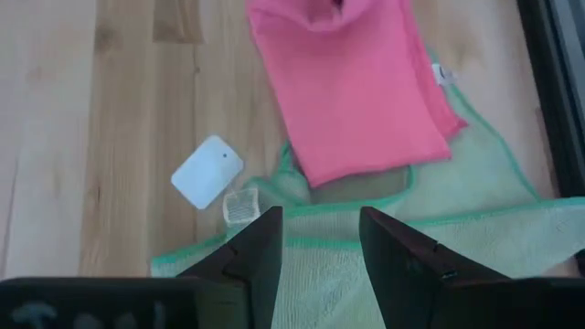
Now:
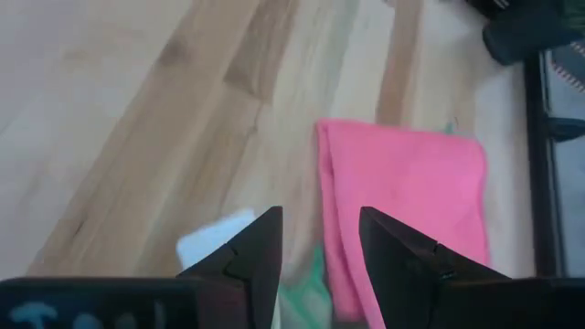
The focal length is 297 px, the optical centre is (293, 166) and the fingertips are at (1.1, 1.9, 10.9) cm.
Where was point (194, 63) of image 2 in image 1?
[124, 38]
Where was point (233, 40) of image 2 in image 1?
[147, 1]
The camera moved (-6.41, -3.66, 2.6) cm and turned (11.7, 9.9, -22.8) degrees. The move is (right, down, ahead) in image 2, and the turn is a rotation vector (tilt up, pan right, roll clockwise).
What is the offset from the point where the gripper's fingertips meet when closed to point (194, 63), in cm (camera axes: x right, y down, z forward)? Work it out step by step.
Match in image 1: (124, 38)
Lens distortion: small
Without the rotation = (124, 38) rotated by (-11.7, -9.9, 22.8) degrees = (124, 30)
Disparity in x = 124 - 194 = -70 px
Pixels from centre = 124 - 293 = -169 px
Depth = (focal length * move right - pixels from centre * move ahead) / disparity = (297 * (-6.41) - (-169) * 2.6) / (-70) = (-1903.77 - (-439.4)) / (-70) = -1464.37 / (-70) = 20.9 cm
Right of the camera = (x - centre x) * depth / focal length = (194 - 293) * 20.9 / 297 = -7.0 cm
Down from the camera = (y - centre y) * depth / focal length = (63 - 166) * 20.9 / 297 = -7.2 cm
Offset = (right, down, depth) - fingertips = (-7.0, -7.2, 20.9) - (1.1, 1.9, 10.9) = (-8.1, -9.1, 10.0) cm
Between the fingers? no
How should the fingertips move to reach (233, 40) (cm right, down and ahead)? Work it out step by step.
Match in image 1: (147, 1)
Lens distortion: small
Without the rotation = (147, 1) rotated by (-11.7, -9.9, 22.8) degrees = (164, 12)
Disparity in x = 164 - 233 = -69 px
Pixels from centre = 164 - 293 = -129 px
Depth = (focal length * move right - pixels from centre * move ahead) / disparity = (297 * (-6.41) - (-129) * 2.6) / (-69) = (-1903.77 - (-335.4)) / (-69) = -1568.37 / (-69) = 22.7 cm
Right of the camera = (x - centre x) * depth / focal length = (233 - 293) * 22.7 / 297 = -4.6 cm
Down from the camera = (y - centre y) * depth / focal length = (40 - 166) * 22.7 / 297 = -9.6 cm
Offset = (right, down, depth) - fingertips = (-4.6, -9.6, 22.7) - (1.1, 1.9, 10.9) = (-5.7, -11.5, 11.8) cm
Between the fingers? no
